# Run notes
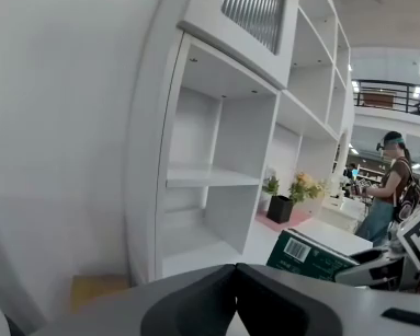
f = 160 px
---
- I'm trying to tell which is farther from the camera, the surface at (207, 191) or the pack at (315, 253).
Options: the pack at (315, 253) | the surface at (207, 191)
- the surface at (207, 191)
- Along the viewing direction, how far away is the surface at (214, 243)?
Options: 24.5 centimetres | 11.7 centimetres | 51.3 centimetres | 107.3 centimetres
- 51.3 centimetres
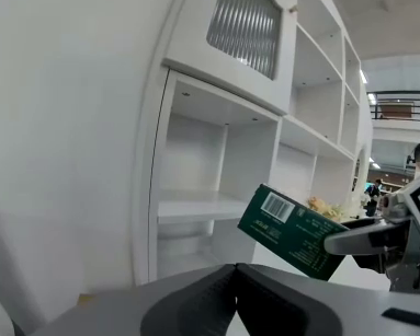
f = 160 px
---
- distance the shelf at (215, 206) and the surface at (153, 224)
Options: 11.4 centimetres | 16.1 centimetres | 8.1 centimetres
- 16.1 centimetres
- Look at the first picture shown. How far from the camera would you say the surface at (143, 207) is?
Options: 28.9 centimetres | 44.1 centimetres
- 28.9 centimetres
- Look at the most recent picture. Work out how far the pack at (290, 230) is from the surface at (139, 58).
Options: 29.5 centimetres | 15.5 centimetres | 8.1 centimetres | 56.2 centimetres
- 56.2 centimetres
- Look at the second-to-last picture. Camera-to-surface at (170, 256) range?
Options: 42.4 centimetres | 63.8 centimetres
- 42.4 centimetres
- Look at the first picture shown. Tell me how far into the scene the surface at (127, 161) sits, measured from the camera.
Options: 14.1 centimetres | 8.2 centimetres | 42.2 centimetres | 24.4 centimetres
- 42.2 centimetres
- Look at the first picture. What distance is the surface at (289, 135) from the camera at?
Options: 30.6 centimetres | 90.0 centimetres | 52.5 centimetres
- 90.0 centimetres
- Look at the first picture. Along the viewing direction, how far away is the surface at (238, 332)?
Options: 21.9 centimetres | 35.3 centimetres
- 21.9 centimetres
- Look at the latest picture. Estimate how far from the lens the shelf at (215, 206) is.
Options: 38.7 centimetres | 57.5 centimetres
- 38.7 centimetres
